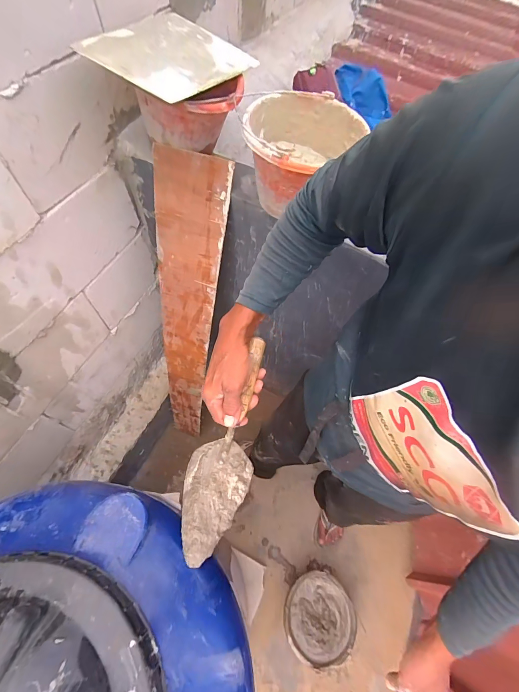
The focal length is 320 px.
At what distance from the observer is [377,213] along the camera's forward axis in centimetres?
24.2

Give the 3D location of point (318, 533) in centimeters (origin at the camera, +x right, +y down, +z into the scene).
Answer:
(23.6, 75.0, 126.9)

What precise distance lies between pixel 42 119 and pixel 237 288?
0.566m

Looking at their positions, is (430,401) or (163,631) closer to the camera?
(430,401)

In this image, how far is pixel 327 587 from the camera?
1.067 metres

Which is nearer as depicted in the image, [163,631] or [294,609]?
[163,631]

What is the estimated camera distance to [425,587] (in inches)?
40.57

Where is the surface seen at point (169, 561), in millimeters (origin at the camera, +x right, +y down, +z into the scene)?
(-147, 354, 520)

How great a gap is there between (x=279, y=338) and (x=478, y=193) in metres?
0.958

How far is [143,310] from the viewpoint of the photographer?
1.096 meters

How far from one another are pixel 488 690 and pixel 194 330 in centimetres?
116.3

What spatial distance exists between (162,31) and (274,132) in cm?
28.4

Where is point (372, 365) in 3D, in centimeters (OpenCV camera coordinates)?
(11.6, 1.9, 32.4)

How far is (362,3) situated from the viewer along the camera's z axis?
143.9 centimetres

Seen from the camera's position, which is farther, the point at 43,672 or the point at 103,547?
the point at 103,547

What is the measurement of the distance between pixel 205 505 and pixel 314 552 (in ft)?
3.404

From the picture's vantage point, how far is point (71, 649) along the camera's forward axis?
1.306 feet

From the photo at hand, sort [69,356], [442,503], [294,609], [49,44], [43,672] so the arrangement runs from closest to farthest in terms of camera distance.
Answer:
[442,503] → [43,672] → [49,44] → [69,356] → [294,609]

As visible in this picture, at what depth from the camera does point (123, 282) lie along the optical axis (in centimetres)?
96.7

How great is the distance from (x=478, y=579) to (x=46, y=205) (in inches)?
38.60

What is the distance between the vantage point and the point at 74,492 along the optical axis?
57.5 cm

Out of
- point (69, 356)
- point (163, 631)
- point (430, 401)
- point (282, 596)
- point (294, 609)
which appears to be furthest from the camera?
point (282, 596)

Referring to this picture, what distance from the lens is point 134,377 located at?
123.5 cm
